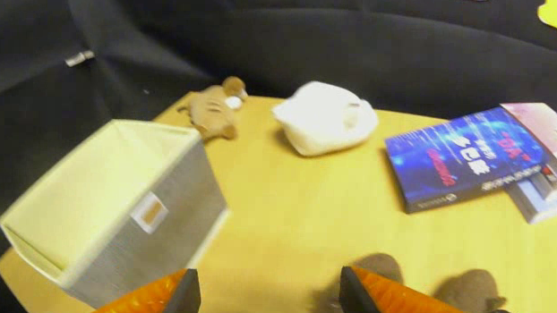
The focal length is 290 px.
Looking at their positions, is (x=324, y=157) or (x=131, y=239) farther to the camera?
(x=324, y=157)

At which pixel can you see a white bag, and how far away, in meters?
[326,118], 0.502 meters

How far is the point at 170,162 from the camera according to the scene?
0.319m

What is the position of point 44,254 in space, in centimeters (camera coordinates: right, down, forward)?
(-35.1, 17.0, 31.4)

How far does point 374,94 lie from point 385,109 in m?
0.057

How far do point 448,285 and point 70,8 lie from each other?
4.433 ft

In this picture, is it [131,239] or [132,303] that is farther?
[131,239]

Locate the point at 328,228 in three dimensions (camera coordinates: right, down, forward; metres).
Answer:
(0.074, 0.122, 0.418)

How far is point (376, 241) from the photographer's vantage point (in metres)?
0.385

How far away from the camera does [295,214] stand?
45.1cm

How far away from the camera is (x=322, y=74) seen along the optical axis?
74.3cm

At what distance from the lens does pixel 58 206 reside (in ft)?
1.145

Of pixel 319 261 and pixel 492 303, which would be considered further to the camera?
pixel 319 261

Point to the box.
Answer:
[119,210]

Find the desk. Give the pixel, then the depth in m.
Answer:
(297,217), 0.445 m

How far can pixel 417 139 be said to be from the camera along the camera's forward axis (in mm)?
489

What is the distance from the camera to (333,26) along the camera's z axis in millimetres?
643

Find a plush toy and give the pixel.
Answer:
[216,108]

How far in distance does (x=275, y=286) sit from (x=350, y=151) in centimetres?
33.1

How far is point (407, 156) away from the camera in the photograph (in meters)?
0.468

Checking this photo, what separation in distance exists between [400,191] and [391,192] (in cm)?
1.6
